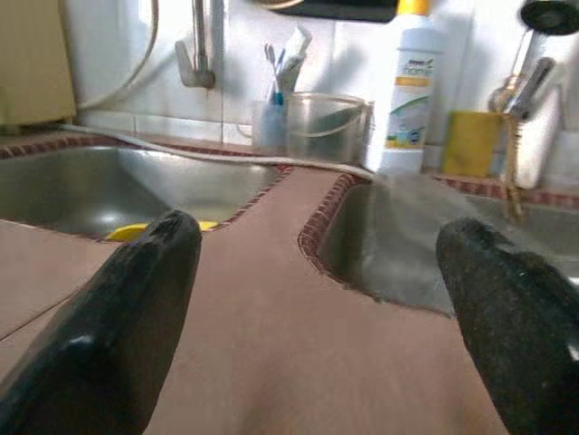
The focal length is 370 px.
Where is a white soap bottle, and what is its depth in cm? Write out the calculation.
Position in the image: (403, 111)
Edges: (386, 83), (432, 91)
Span in pixels = sqrt((432 - 386)^2 + (91 - 83)^2) = 47 px
True span: about 6.2 cm
Depth = focal length * true span / span in pixels = 370 * 6.2 / 47 = 48.8 cm
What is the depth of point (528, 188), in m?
0.487
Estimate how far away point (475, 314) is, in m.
0.081
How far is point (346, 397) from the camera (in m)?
0.156
